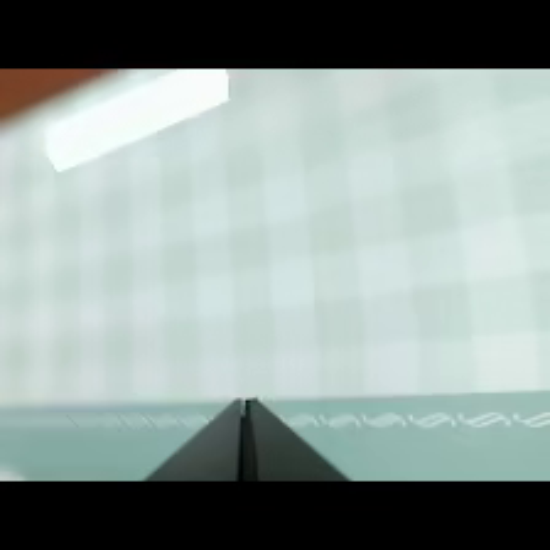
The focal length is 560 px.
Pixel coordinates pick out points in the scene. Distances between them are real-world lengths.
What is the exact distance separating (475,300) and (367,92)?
0.647 ft

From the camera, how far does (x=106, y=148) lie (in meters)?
0.635

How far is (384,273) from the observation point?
449 mm

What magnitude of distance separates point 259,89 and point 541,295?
1.014 ft

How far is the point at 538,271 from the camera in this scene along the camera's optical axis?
0.392m

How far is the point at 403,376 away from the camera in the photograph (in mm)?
433

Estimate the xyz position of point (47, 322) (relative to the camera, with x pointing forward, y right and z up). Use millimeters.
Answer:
(656, -222, -20)

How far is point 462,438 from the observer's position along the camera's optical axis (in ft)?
1.332

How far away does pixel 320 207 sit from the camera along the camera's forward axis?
0.484m

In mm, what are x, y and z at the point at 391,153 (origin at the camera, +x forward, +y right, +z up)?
(455, 124, 123)

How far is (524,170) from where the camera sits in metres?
0.402

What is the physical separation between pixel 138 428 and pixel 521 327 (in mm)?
359

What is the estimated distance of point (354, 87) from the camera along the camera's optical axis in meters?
0.479

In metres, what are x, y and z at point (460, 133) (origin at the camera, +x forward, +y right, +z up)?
(0.428, 0.168, 0.130)

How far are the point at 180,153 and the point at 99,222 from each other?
0.408 feet

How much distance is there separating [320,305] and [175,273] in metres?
0.161

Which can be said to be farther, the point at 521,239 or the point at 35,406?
the point at 35,406

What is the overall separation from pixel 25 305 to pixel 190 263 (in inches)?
9.76

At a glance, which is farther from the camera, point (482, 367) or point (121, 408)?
point (121, 408)

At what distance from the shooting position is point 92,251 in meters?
0.626
